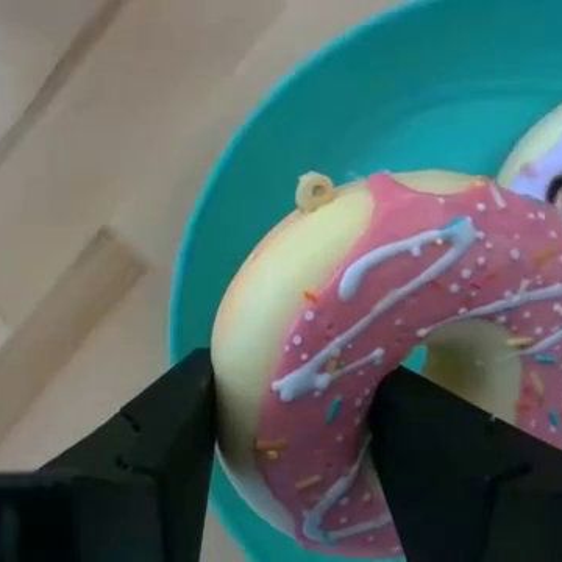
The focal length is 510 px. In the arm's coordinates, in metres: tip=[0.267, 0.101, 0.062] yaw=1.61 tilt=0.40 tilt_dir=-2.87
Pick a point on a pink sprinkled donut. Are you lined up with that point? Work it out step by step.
Pink sprinkled donut: pixel (417, 327)
Where the gripper would land: (296, 376)
Offset right in the image ≈ 0.020 m
Offset up in the image ≈ 0.011 m
Image right, in the arm's axes = (cos(yaw), sin(yaw)) = (cos(1.61), sin(1.61)) = (-0.039, 0.999)
Image up, in the arm's axes = (-sin(yaw), cos(yaw)) = (-0.999, -0.039)
Move = offset right * image right + offset up * image up = 0.020 * (-0.039, 0.999) + 0.011 * (-0.999, -0.039) = (-0.012, 0.020) m
Goal = tip + move = (0.267, 0.101) + (-0.012, 0.020) = (0.255, 0.121) m
Length of the move = sqrt((-0.012)^2 + 0.020^2) = 0.023 m
Lined up (within 0.02 m)? 0.023 >= 0.02, so no
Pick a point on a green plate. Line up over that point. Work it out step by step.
Green plate: pixel (261, 203)
Where the gripper would land: (296, 376)
Offset right in the image ≈ -0.011 m
Offset up in the image ≈ 0.047 m
Image right, in the arm's axes = (cos(yaw), sin(yaw)) = (cos(1.61), sin(1.61)) = (-0.039, 0.999)
Image up, in the arm's axes = (-sin(yaw), cos(yaw)) = (-0.999, -0.039)
Move = offset right * image right + offset up * image up = -0.011 * (-0.039, 0.999) + 0.047 * (-0.999, -0.039) = (-0.047, -0.013) m
Goal = tip + move = (0.267, 0.101) + (-0.047, -0.013) = (0.220, 0.088) m
Length of the move = sqrt((-0.047)^2 + (-0.013)^2) = 0.049 m
Lined up already (within 0.02 m)? 0.049 >= 0.02, so no
